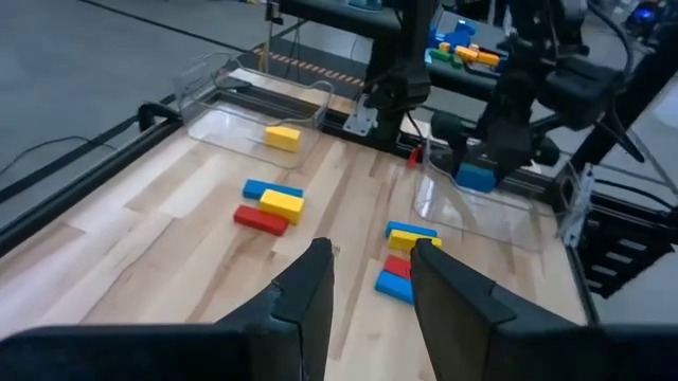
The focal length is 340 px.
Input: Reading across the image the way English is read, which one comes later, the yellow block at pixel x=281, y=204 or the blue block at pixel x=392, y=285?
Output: the blue block
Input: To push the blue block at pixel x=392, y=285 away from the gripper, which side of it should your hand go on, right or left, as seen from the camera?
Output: left
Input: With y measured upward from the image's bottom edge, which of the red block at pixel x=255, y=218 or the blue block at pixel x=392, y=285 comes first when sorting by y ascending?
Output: the blue block
